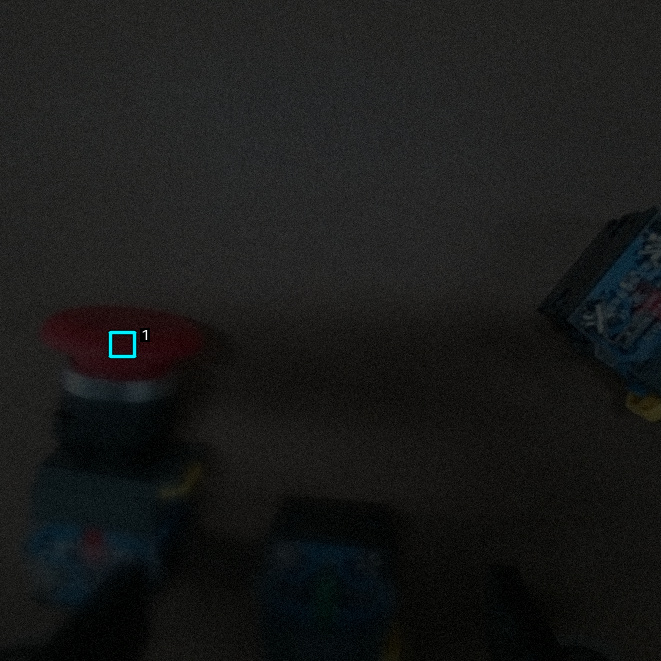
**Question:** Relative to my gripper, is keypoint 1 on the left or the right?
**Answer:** Left.

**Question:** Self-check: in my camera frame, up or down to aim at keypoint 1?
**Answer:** Up.

